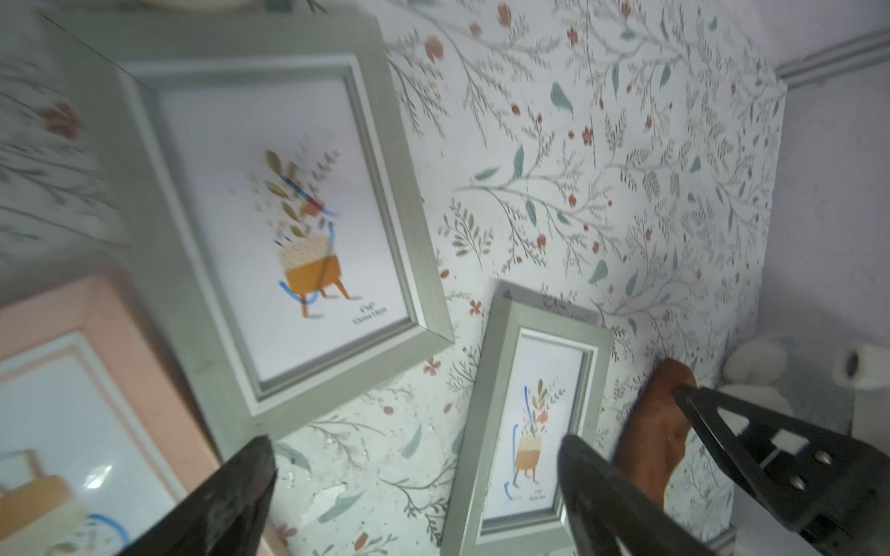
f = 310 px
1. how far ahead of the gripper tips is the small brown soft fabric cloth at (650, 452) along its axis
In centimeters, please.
14.2 centimeters
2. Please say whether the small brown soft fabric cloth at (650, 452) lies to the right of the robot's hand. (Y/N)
Y
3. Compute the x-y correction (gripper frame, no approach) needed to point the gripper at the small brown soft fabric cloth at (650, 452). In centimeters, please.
right 23.0 centimeters and down 20.5 centimeters
